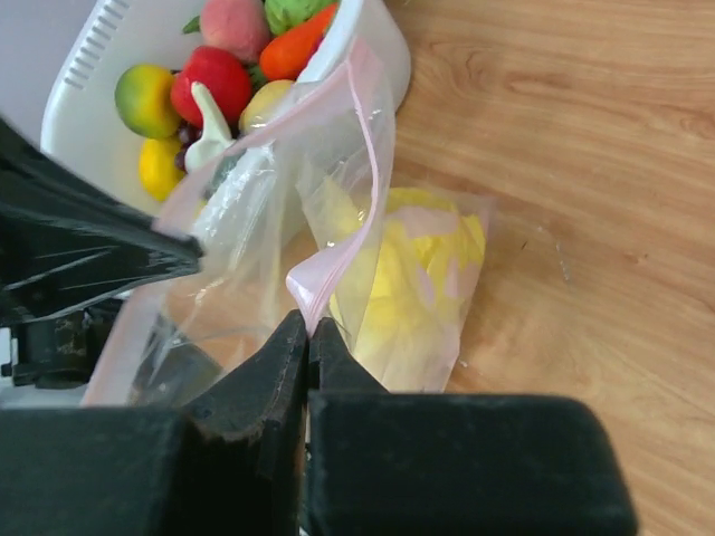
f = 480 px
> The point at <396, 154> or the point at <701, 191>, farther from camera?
Looks like the point at <396, 154>.
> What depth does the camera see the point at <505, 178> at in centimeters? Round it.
That's 39 centimetres.
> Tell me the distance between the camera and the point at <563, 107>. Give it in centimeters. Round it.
37 centimetres.
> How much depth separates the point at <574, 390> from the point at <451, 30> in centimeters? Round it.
Something like 8 centimetres.
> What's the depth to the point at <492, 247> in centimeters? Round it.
Roughly 38 centimetres from the viewpoint.
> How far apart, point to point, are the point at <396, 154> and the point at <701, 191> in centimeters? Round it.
Best guess: 23 centimetres.
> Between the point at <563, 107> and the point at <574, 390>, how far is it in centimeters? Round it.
Roughly 21 centimetres in a straight line.
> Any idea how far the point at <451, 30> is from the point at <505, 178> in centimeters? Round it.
Best guess: 15 centimetres.
